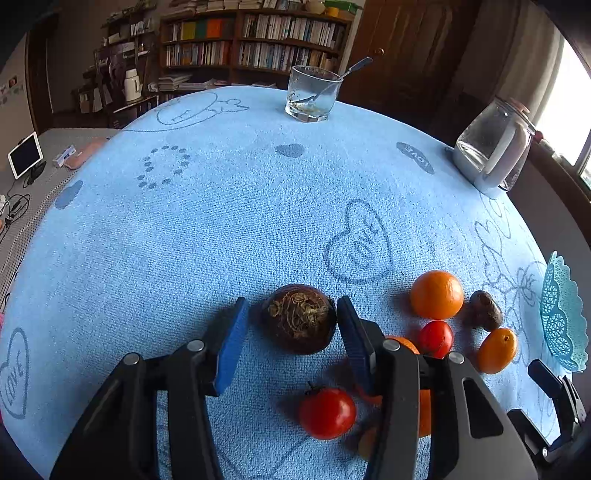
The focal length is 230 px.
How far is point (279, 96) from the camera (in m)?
0.35
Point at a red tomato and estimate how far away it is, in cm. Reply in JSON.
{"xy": [327, 412], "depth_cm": 8.1}
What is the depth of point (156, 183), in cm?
16.4
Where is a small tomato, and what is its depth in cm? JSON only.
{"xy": [436, 338], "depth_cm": 11.7}
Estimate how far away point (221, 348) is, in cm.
7.5
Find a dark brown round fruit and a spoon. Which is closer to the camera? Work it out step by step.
Dark brown round fruit: at (299, 319), depth: about 10.8 cm
Spoon: at (358, 66), depth: about 21.8 cm
Compare the depths: 10.8 < 21.8
Closer to the camera: dark brown round fruit
